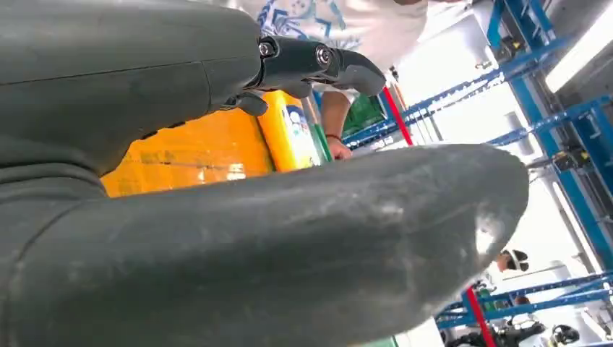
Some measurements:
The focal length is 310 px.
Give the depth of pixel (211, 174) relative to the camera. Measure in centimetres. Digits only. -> 39.6
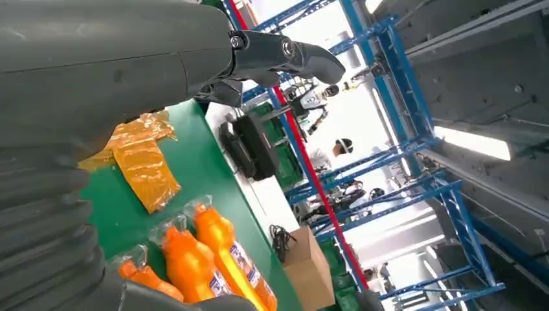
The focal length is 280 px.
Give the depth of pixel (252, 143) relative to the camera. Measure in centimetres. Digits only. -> 104.9
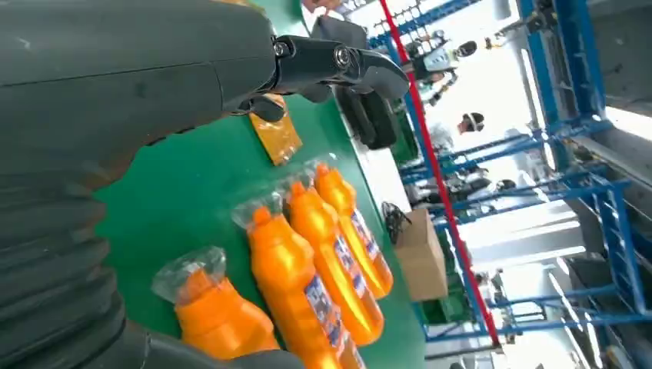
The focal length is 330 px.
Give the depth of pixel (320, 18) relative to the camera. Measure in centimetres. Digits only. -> 96.4
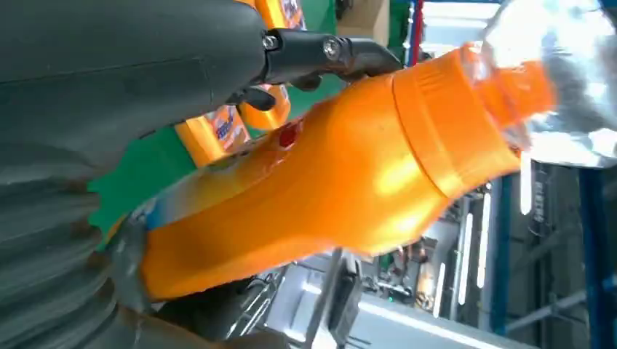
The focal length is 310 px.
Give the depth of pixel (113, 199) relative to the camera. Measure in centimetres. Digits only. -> 31.7
